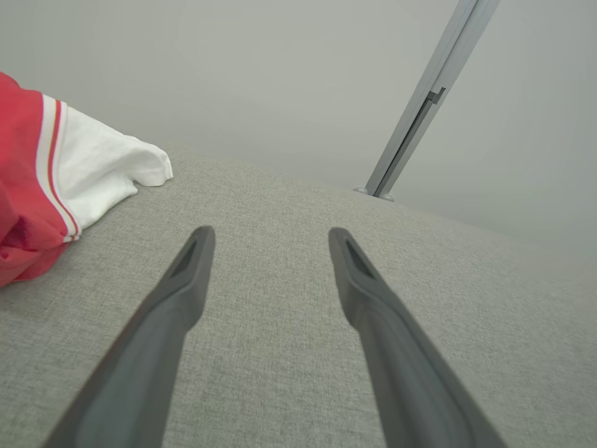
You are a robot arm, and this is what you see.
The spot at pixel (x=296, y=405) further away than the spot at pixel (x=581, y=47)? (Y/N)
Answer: N.
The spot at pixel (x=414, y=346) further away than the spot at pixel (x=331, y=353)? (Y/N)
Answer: N.
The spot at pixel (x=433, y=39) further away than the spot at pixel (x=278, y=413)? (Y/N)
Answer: Y.
